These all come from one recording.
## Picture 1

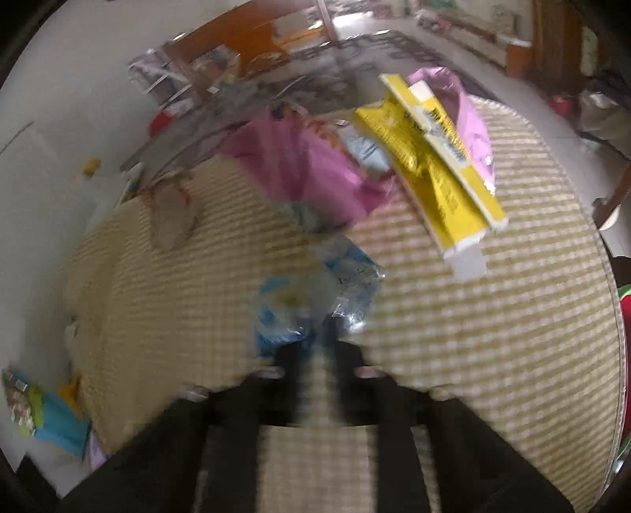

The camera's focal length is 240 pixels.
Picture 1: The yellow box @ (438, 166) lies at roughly 11.3 cm from the camera.
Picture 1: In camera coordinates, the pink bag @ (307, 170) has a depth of 12.0 cm.
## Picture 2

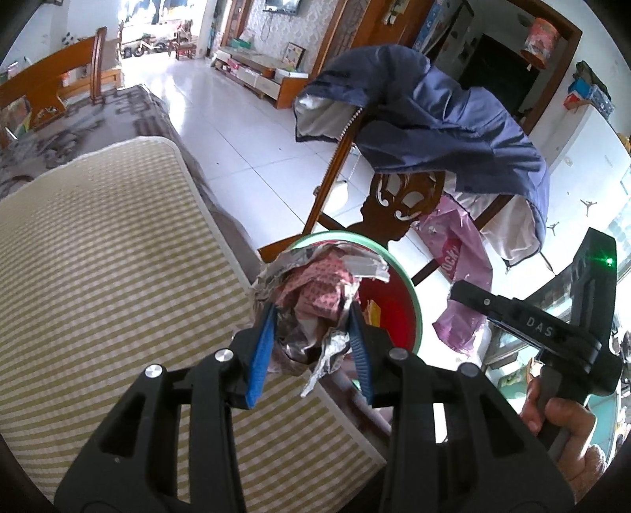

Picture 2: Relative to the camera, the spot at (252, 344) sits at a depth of 8.5 cm.
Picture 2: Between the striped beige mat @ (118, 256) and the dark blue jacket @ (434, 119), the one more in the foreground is the striped beige mat.
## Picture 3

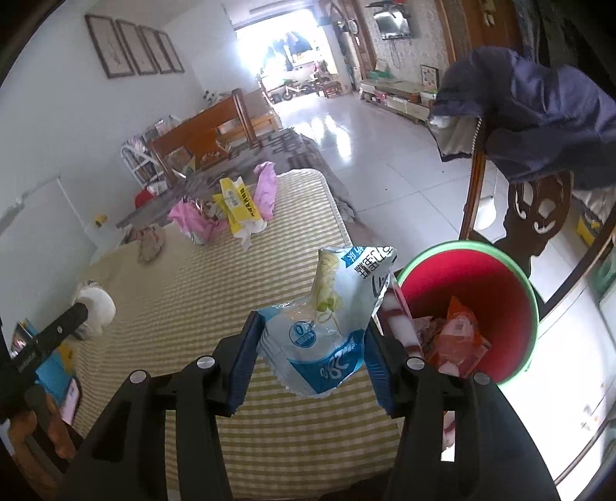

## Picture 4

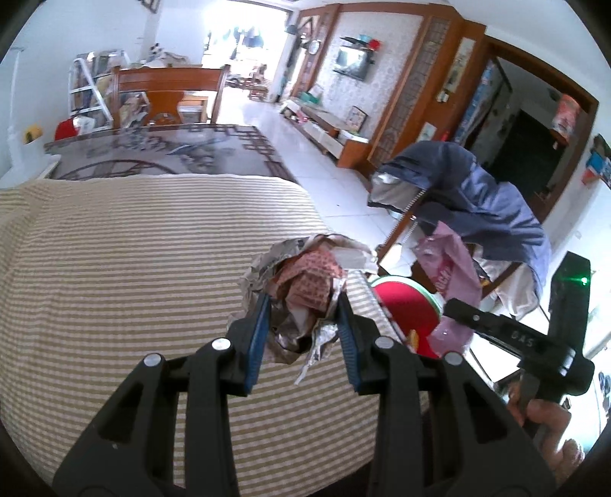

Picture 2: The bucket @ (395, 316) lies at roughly 39.8 cm from the camera.
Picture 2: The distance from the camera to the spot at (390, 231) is 58.9 cm.
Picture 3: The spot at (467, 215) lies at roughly 53.2 cm from the camera.
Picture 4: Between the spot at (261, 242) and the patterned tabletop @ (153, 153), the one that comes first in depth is the spot at (261, 242).
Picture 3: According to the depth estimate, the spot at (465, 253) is 33.1 cm from the camera.
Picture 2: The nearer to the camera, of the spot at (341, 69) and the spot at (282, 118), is the spot at (341, 69).
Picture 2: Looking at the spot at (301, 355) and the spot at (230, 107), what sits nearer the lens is the spot at (301, 355).
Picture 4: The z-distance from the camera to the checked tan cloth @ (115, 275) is 23.1 cm.
